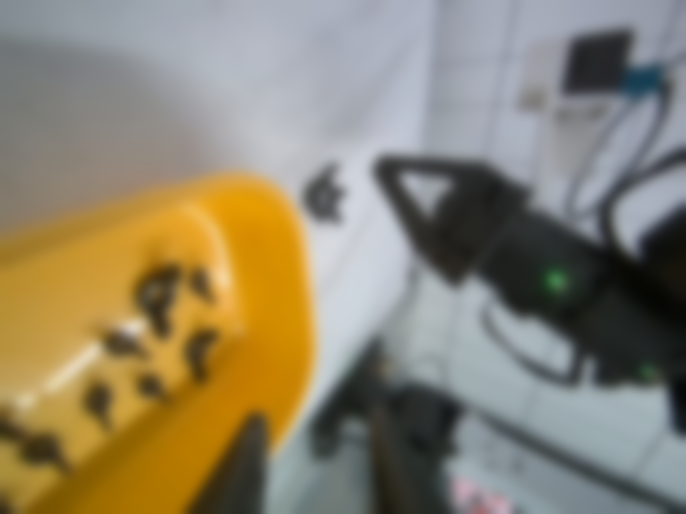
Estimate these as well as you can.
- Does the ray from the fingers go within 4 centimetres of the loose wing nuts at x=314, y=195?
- Yes.
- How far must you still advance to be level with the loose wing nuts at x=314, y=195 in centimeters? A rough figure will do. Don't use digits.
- Twenty centimetres.
